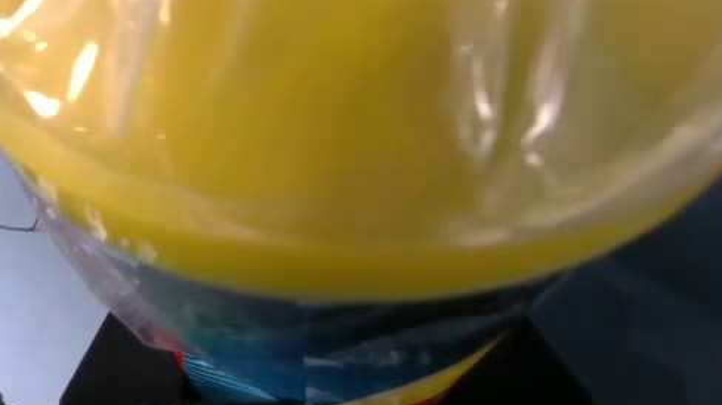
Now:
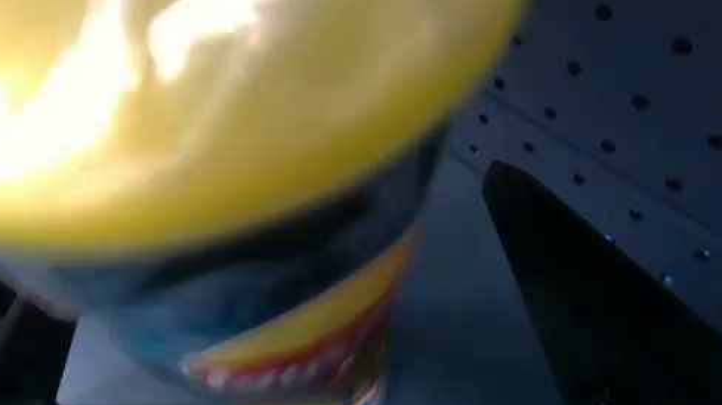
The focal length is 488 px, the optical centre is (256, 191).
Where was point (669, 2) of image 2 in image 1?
out of view
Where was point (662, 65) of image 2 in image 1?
out of view
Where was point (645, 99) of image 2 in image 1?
out of view
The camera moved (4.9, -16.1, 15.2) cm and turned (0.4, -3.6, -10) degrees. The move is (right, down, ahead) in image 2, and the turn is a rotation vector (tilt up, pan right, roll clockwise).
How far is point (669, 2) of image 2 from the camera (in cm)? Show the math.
Same point in image 1: out of view, so can't triangulate
Estimated depth ≈ 15.0 cm
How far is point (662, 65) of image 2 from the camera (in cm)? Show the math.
Same point in image 1: out of view, so can't triangulate
Estimated depth ≈ 16.2 cm
